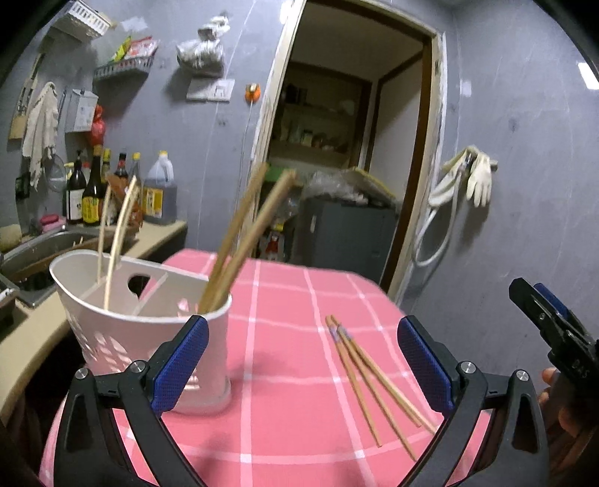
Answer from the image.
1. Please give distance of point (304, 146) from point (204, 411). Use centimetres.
About 211.5 cm.
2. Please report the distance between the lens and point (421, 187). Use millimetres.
About 892 mm.
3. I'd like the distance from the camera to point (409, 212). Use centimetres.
About 96.6 cm.
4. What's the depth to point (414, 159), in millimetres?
About 929 mm.
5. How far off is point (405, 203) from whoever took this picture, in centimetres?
About 99.7 cm.
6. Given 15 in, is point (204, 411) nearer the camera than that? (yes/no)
Yes.
